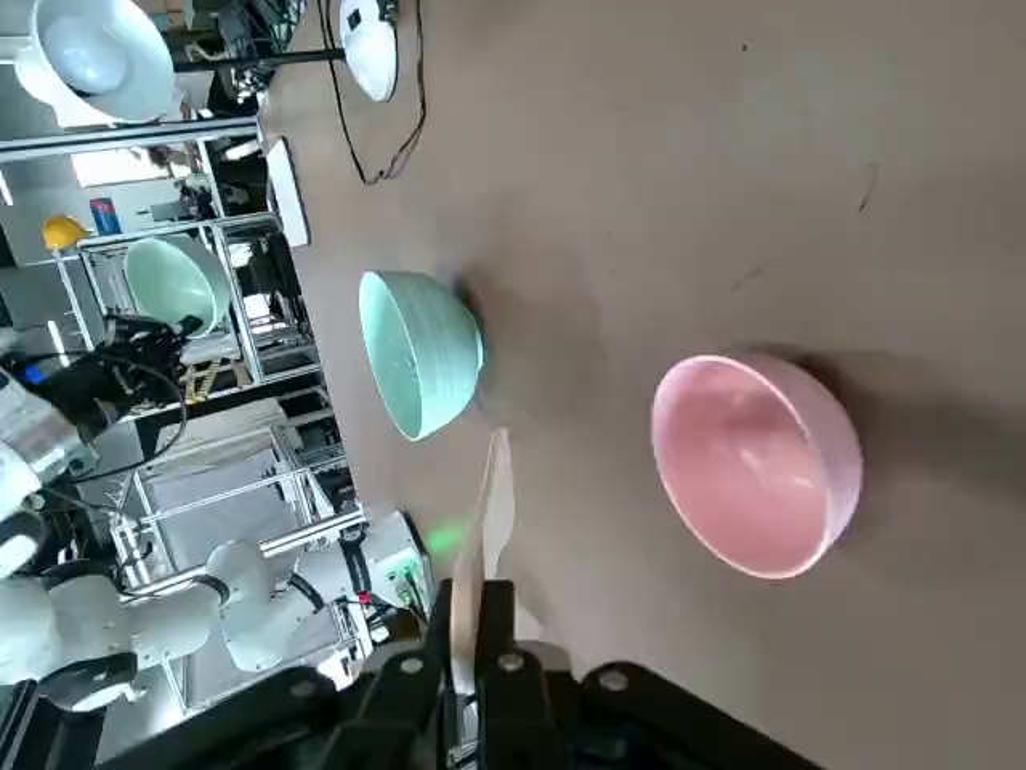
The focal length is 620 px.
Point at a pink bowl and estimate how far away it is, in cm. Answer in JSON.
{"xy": [757, 445], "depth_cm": 35.7}
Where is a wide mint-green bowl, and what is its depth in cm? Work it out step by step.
Location: (422, 337)
Edges: (399, 271), (449, 421)
Size in pixels = √((449 − 399)² + (421 − 271)²) = 158 px
Actual size ≈ 16.7 cm
Depth = focal length × actual size ÷ size in pixels = 620 × 16.7 ÷ 158 = 65.5 cm
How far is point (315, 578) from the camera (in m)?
1.19
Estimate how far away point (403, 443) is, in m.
1.18
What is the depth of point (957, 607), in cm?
28.9
